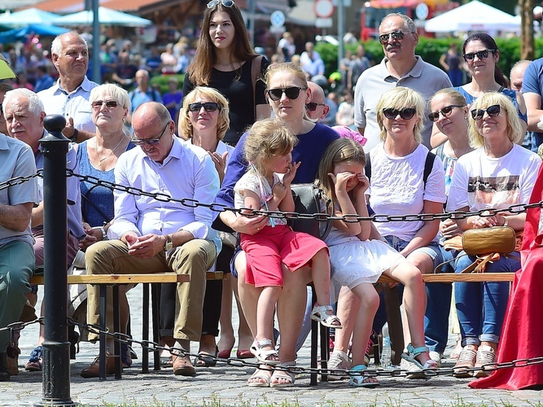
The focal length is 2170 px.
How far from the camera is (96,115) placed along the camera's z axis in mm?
16414

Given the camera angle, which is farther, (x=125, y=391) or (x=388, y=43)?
(x=388, y=43)

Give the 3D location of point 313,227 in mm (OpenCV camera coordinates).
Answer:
(275, 156, 14096)

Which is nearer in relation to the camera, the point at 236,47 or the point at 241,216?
the point at 241,216

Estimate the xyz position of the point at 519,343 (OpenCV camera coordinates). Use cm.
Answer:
(149, 84, 1299)

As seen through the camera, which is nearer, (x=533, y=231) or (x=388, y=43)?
(x=533, y=231)

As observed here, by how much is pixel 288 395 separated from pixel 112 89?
4.44 metres

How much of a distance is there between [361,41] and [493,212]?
63099 mm

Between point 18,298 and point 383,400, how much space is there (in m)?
3.11

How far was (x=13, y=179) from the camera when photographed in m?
12.8

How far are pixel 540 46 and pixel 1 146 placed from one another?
187 feet

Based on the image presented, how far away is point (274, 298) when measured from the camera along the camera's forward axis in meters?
13.4

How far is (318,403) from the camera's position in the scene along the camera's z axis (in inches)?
472

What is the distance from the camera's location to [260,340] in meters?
13.3

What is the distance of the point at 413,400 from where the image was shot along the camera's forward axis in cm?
1218

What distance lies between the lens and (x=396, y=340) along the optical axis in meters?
14.9

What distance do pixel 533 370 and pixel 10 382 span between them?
348 cm

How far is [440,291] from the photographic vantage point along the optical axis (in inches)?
591

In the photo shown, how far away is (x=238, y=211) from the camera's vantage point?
42.8 ft

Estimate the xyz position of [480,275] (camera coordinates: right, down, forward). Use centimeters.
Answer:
(135, 46, 1399)

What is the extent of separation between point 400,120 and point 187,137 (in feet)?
7.88
